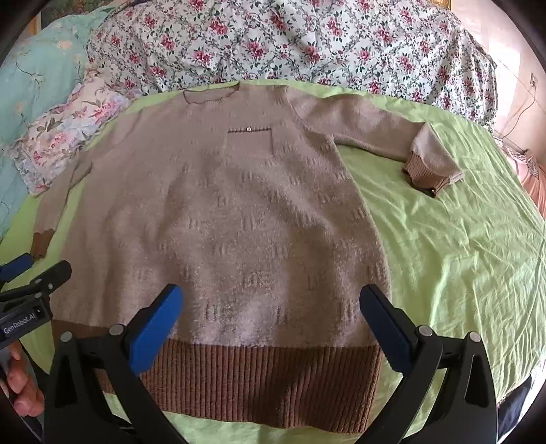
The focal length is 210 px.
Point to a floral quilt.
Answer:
(307, 44)

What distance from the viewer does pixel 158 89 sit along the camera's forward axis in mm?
486

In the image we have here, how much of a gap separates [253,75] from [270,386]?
0.63 metres

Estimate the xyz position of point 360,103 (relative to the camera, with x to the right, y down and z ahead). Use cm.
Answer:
(18.6, -25.1, 35.3)

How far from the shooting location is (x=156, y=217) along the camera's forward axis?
0.806 feet

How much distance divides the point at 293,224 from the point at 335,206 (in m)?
0.06

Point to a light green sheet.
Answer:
[461, 260]

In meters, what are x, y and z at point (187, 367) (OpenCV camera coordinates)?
(-0.073, 0.125, 0.142)

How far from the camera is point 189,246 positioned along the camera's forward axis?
216 mm

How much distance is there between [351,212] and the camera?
233 mm

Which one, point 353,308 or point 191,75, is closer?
point 353,308

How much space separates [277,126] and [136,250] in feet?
1.03

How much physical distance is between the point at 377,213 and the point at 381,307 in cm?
18.2

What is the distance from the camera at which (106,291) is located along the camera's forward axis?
17.9 cm

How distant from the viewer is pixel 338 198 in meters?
0.26

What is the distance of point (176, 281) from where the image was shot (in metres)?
0.19

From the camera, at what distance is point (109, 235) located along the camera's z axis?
22.8 cm

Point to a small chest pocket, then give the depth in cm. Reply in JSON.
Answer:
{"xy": [251, 140], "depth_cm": 33.9}

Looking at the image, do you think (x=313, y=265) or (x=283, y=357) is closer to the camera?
(x=283, y=357)
